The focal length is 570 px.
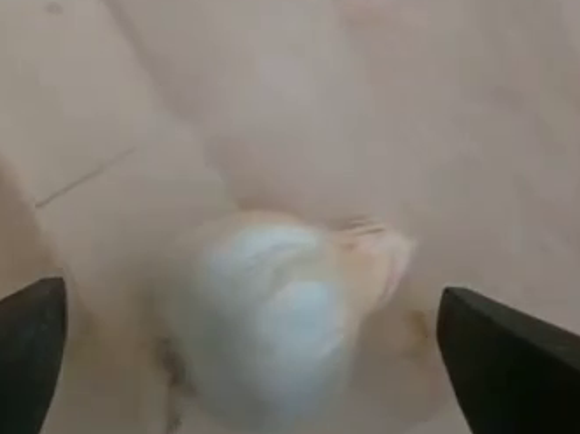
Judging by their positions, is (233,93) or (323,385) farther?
(233,93)

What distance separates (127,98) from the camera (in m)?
0.144

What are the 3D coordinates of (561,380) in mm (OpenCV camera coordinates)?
(36, 22, 82)

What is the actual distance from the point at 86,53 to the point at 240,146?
0.155 feet

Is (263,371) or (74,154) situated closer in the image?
(263,371)

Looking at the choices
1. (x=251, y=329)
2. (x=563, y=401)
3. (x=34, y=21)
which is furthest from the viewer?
(x=34, y=21)

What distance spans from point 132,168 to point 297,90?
0.156 feet

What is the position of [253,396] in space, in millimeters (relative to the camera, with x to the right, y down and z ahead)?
(-8, 38, 122)

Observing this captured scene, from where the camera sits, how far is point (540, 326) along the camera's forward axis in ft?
0.315

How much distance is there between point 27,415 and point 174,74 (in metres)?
0.093

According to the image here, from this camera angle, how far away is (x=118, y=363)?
14.5 cm

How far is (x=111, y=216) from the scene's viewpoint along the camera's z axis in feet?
0.472

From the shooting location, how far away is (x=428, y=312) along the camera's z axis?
0.159 m

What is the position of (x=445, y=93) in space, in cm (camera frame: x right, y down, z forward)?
(4.0, -3.2, 15.5)

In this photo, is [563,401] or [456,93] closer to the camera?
[563,401]

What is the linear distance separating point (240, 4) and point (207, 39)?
0.042 feet

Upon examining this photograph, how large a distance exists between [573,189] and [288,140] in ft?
0.250

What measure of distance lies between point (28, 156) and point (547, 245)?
13.9cm

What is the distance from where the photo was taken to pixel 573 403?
3.18 inches

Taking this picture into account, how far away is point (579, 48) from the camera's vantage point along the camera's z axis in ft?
0.523

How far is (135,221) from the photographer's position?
145mm

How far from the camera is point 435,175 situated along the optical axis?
156 millimetres

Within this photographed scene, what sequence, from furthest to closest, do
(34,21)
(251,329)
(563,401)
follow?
(34,21), (251,329), (563,401)
